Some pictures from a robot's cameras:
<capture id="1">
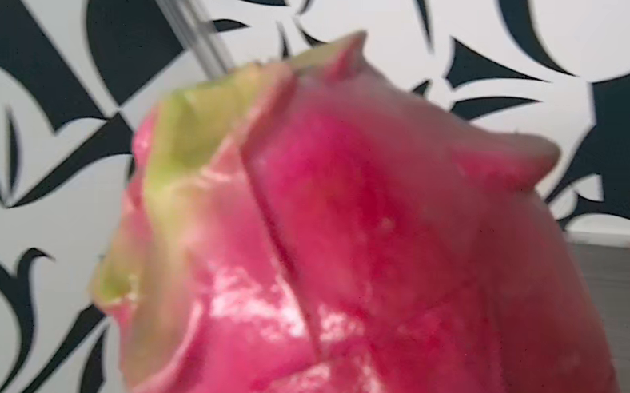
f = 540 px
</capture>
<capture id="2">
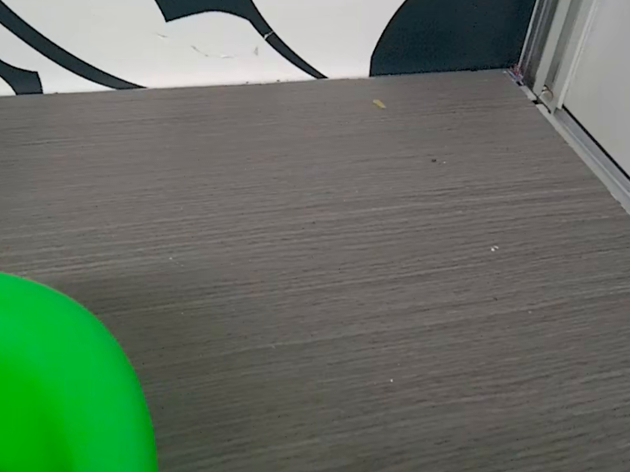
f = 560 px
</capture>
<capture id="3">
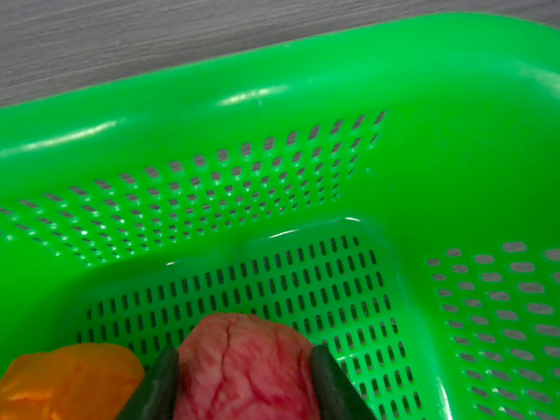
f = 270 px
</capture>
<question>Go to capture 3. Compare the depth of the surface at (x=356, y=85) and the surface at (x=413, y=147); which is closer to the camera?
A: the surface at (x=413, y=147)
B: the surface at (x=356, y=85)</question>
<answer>B: the surface at (x=356, y=85)</answer>
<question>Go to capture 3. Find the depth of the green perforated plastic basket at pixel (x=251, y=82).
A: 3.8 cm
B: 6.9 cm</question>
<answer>B: 6.9 cm</answer>
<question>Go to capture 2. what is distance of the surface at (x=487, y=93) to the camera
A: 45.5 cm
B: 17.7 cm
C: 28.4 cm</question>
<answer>A: 45.5 cm</answer>
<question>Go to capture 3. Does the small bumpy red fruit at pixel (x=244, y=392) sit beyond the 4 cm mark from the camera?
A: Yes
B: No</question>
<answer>A: Yes</answer>
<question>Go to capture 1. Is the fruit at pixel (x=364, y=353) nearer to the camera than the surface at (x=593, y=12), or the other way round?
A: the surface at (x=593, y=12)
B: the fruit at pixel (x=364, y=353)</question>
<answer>B: the fruit at pixel (x=364, y=353)</answer>
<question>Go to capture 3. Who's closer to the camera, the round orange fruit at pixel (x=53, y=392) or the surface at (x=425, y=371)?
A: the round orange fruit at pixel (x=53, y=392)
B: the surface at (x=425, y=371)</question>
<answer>A: the round orange fruit at pixel (x=53, y=392)</answer>
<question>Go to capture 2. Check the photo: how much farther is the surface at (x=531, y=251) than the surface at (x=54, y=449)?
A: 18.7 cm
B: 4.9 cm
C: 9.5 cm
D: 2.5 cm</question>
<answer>A: 18.7 cm</answer>
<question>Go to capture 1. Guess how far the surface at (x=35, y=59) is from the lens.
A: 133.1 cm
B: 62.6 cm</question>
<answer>B: 62.6 cm</answer>
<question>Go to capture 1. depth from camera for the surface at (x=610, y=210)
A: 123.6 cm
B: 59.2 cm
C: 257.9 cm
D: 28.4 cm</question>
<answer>B: 59.2 cm</answer>
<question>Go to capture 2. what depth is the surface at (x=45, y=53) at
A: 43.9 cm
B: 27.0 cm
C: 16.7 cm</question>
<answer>A: 43.9 cm</answer>
